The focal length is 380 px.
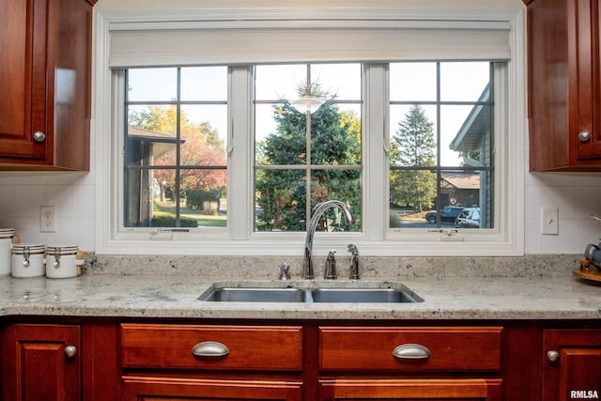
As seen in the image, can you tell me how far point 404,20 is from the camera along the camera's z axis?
5.64ft

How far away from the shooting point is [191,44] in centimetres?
174

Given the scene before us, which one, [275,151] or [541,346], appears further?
[275,151]

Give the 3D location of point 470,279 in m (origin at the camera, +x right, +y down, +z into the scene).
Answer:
(0.74, 0.34, 1.63)

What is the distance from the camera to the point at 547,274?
5.57 ft

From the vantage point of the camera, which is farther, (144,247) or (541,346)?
(144,247)

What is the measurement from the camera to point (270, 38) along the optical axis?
68.2 inches

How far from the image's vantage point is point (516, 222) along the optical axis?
1.72m

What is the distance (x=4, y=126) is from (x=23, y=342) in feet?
2.60

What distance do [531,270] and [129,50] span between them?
211 centimetres

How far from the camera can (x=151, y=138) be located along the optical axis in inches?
73.3

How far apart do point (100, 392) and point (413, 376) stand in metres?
1.01

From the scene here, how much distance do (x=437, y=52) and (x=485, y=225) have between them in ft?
2.80

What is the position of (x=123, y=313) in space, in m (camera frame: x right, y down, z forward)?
(-0.57, 0.36, 1.21)

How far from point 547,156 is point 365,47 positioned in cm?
92

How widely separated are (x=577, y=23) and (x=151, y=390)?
78.8 inches

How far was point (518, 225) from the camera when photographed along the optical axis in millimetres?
1715

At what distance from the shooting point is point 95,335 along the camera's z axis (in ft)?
4.03

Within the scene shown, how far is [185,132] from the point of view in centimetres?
185

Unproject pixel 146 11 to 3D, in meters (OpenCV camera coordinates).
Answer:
(-0.71, -0.87, 1.74)

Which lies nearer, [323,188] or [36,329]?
[36,329]
